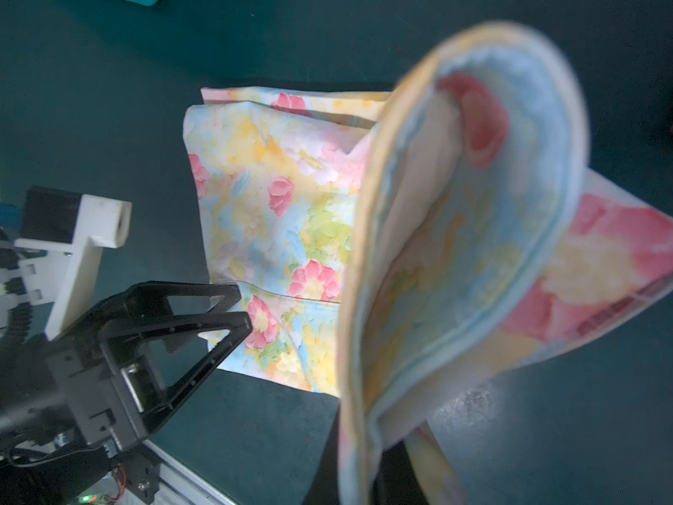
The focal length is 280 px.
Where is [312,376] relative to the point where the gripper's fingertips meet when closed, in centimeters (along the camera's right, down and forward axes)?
(-2.7, 5.4, 16.0)

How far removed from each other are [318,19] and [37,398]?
1.004ft

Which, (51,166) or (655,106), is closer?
(655,106)

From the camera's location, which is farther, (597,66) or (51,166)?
(51,166)

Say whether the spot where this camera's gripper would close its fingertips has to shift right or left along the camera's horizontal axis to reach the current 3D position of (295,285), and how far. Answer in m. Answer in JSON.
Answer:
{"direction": "left", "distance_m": 0.040}

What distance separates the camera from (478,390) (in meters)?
0.217

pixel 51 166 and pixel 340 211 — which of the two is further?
pixel 51 166

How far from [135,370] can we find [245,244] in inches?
4.59

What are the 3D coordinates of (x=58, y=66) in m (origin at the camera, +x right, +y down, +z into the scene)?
(-0.352, -0.222, 0.385)

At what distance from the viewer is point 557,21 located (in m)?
0.161

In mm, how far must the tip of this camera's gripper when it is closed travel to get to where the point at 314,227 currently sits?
153

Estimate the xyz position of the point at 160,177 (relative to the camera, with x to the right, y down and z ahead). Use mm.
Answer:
(-195, -79, 332)

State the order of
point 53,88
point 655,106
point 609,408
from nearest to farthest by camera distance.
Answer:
point 655,106, point 609,408, point 53,88

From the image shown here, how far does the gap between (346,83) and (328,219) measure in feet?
0.338

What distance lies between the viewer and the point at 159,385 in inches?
7.28

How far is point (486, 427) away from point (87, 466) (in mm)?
494

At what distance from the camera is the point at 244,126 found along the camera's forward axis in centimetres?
23.9

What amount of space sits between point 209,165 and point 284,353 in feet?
0.572

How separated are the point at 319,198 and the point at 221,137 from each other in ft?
0.337

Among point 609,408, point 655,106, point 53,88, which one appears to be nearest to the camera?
point 655,106

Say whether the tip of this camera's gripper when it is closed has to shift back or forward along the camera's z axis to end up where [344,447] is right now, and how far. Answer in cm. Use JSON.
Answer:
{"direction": "back", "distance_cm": 2.6}

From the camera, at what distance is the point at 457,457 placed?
0.763ft

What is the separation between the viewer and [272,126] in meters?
0.227

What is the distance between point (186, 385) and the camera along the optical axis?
0.196 meters

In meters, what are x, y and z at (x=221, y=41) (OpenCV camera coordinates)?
(-0.106, -0.186, 0.270)

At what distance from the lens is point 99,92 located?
35.7 centimetres

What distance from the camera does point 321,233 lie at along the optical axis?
22.9 cm
